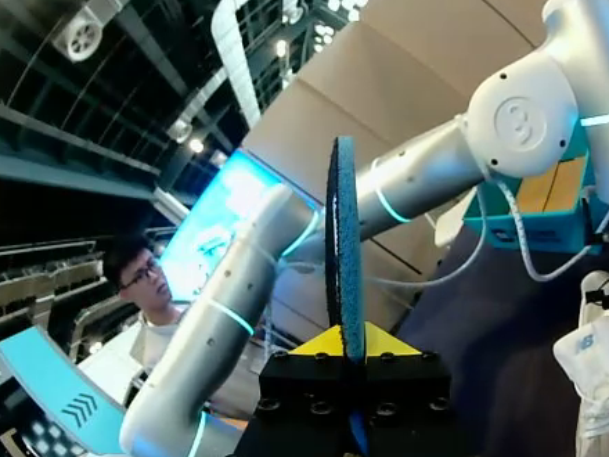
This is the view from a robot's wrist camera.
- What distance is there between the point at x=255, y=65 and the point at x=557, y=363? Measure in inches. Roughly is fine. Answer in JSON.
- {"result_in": 250}
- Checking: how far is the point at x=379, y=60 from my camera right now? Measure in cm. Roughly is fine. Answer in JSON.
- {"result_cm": 195}
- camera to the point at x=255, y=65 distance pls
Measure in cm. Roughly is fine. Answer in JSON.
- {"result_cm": 534}
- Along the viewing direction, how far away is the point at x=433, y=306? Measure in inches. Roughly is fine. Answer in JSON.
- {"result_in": 32}
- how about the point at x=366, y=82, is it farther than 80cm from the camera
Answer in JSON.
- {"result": true}
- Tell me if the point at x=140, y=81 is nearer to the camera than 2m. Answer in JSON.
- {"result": false}
